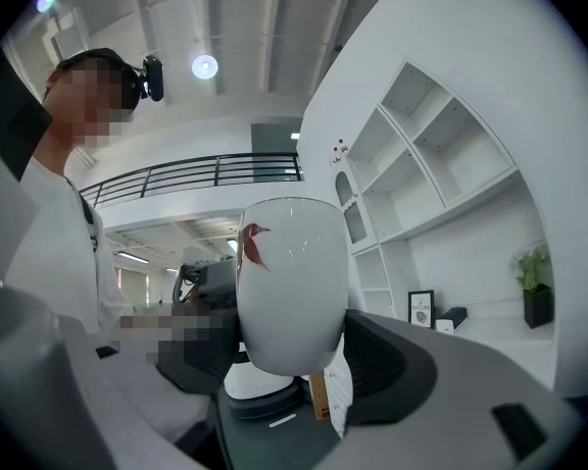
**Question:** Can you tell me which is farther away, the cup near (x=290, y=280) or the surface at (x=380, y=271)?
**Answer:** The surface at (x=380, y=271).

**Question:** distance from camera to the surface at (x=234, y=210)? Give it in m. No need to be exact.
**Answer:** 2.35 metres.

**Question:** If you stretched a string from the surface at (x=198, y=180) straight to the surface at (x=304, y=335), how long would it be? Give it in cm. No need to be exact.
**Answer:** 332 centimetres.

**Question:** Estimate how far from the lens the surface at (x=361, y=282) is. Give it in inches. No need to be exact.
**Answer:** 38 inches.

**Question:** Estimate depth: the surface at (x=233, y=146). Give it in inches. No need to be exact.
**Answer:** 122 inches.

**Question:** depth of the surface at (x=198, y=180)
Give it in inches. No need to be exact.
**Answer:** 102 inches.

